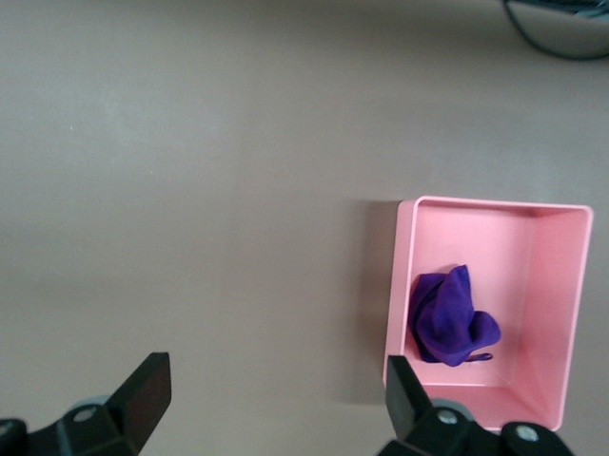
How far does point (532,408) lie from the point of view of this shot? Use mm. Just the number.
553
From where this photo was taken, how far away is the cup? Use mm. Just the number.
cup not found
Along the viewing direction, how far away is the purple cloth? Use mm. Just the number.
511
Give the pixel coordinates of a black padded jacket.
no black padded jacket visible
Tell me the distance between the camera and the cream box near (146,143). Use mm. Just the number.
not found
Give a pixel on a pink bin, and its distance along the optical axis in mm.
(404,286), 496 mm
